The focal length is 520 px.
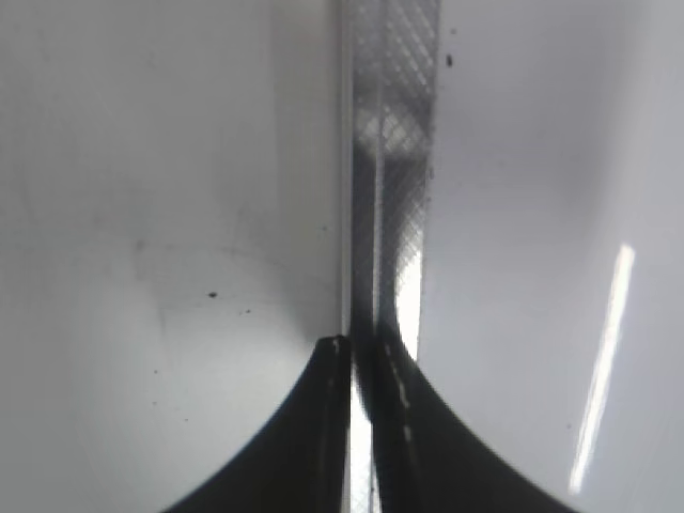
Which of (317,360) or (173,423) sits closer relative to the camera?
(317,360)

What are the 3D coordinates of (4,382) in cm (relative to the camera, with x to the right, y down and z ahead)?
(-7.4, 3.2, 11.7)

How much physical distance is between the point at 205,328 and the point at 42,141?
51mm

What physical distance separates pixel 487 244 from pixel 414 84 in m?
0.042

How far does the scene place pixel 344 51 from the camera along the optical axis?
0.341 ft

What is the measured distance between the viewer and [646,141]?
11.9cm

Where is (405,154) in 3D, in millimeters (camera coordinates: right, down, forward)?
(14, -18, 112)

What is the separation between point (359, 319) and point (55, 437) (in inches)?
3.01

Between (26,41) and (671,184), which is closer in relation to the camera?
(26,41)

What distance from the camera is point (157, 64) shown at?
0.327ft

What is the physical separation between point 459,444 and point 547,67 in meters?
0.073

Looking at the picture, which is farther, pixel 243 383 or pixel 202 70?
pixel 243 383

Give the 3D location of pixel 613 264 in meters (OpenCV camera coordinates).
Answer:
(0.067, 0.006, 0.130)

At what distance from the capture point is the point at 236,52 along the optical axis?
4.03 inches

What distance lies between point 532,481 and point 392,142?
0.357ft

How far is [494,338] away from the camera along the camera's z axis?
133mm

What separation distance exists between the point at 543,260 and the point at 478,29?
0.186 feet

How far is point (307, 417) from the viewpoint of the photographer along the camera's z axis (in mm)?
84

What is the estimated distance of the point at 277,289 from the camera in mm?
122

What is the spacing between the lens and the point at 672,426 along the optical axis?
153 millimetres

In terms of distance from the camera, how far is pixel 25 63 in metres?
0.095
